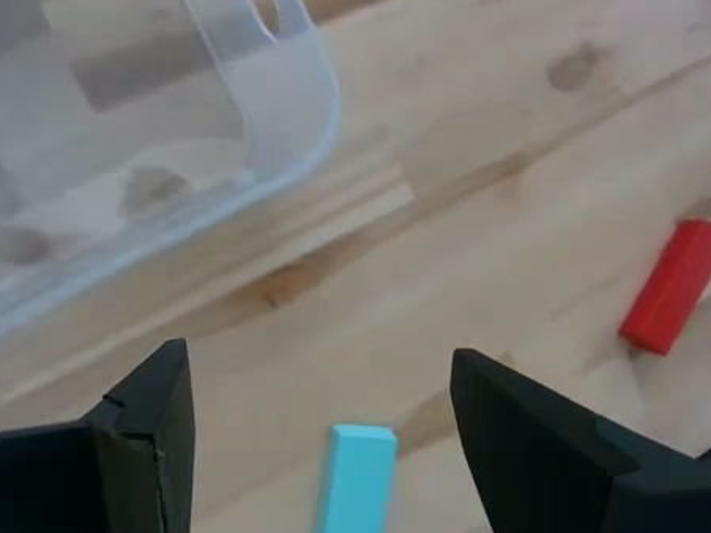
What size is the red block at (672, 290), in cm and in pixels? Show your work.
Real size ≈ 7.8 cm
Edge pixels: (640, 348), (710, 223)
Size in the image = √((710 - 640)² + (348 - 223)²) = 143 px
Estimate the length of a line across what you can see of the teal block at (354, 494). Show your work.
Real size ≈ 3.4 cm
Edge pixels: (322, 489), (390, 500)
Size in the image = √((390 - 322)² + (500 - 489)²) = 69 px
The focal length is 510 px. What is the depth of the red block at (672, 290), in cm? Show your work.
Distance from the camera = focal length · real size / size in the image = 510 · 7.8 / 143 = 27.8 cm
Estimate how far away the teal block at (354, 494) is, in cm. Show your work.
Distance from the camera = focal length · real size / size in the image = 510 · 3.4 / 69 = 25.1 cm
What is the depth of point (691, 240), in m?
0.27
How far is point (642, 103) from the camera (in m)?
0.27
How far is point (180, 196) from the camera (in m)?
0.21
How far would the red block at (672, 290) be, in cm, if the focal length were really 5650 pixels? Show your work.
Distance from the camera = focal length · real size / size in the image = 5650 · 7.8 / 143 = 308.2 cm
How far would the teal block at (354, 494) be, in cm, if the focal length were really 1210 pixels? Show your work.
Distance from the camera = focal length · real size / size in the image = 1210 · 3.4 / 69 = 59.6 cm
